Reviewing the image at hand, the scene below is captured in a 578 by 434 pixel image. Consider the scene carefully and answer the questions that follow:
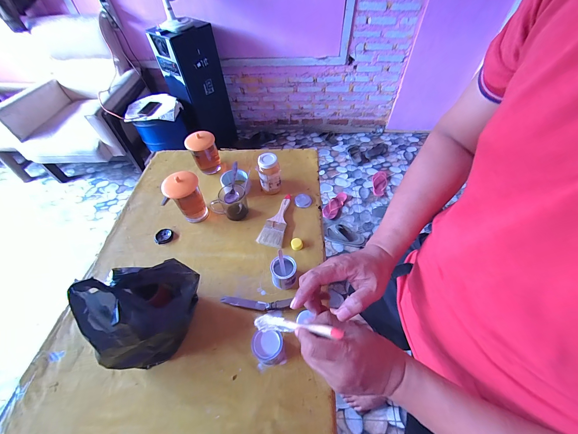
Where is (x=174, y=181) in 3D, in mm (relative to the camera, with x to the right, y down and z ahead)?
(-281, -86, 599)

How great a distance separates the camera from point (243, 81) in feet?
6.086

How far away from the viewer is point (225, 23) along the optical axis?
156.8 centimetres

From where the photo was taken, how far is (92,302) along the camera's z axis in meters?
0.344

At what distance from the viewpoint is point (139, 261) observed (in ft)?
2.055

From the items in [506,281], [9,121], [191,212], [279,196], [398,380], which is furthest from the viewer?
[9,121]

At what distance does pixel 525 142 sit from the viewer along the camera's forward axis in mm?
197

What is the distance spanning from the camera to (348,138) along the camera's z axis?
208.4 centimetres

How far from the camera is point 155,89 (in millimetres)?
1819

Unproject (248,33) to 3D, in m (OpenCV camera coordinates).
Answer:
(-0.277, -1.249, 1.667)

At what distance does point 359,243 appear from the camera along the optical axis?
1417 millimetres

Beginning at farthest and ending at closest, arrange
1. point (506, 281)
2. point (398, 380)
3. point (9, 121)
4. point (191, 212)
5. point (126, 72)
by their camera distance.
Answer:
point (126, 72), point (9, 121), point (191, 212), point (398, 380), point (506, 281)

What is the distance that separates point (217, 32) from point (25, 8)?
121.3 centimetres

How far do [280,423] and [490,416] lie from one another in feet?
1.028

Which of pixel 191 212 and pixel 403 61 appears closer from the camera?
pixel 191 212

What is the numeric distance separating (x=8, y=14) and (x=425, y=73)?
269.1 cm

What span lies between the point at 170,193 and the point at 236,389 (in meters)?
0.440

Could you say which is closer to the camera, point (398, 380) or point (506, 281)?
point (506, 281)

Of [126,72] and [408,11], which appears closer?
[408,11]

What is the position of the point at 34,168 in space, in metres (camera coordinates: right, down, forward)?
(-2.002, -0.382, 1.925)

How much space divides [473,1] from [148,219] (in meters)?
2.109

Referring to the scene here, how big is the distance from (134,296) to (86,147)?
192.8 cm

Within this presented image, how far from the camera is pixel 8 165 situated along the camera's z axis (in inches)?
73.18
